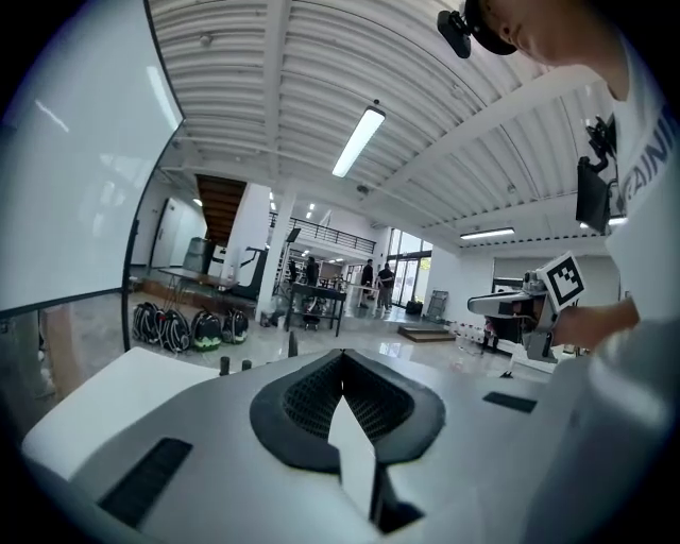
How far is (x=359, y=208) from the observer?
3.488m

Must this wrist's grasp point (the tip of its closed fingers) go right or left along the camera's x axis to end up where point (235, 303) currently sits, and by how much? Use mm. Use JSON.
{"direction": "left", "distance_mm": 2025}

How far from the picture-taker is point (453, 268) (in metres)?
4.909

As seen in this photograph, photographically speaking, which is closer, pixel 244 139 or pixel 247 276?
pixel 244 139

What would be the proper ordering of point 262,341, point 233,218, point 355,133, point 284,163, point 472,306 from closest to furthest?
point 472,306 < point 355,133 < point 262,341 < point 284,163 < point 233,218

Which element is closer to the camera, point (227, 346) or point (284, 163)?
point (227, 346)

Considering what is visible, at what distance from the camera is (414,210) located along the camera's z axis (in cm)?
339.8

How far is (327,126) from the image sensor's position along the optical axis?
5.415 ft

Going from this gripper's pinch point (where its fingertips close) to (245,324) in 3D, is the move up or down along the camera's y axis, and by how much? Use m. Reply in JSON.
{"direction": "down", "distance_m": 0.668}

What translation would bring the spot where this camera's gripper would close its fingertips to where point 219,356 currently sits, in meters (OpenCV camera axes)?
(-1.385, 0.904, 1.297)

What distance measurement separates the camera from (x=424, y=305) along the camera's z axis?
5611mm

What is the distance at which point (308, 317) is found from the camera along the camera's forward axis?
311.4cm

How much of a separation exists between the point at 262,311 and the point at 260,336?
0.558 meters

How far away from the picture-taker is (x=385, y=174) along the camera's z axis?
2430mm

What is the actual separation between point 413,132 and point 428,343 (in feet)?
13.789

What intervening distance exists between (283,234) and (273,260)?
1.820 feet

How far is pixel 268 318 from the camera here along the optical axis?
2696 mm

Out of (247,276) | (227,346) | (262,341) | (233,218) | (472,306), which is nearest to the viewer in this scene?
(472,306)

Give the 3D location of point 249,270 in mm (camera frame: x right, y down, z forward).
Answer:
(-1991, -13, 3131)

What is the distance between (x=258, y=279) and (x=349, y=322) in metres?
2.210

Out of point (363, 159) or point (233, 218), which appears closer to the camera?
point (363, 159)

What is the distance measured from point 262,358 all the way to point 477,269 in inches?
227.03

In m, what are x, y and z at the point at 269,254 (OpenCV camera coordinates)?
(-1.409, -0.319, 2.911)

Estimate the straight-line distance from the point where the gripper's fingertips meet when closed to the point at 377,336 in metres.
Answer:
3.822

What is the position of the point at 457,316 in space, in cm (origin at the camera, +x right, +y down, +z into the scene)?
(359.4, 141.7, 431.3)

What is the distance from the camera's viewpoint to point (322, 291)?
113.99 inches

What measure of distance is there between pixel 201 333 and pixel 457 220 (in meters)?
4.931
